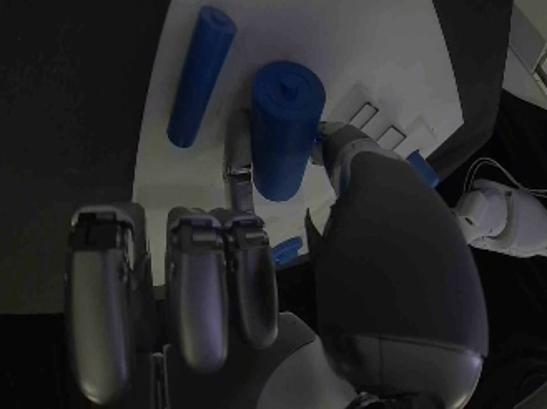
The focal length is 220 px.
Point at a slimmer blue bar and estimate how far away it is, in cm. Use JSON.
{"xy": [200, 75], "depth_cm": 7.5}
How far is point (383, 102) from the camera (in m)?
0.158
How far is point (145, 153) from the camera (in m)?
0.111
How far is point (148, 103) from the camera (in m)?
0.091
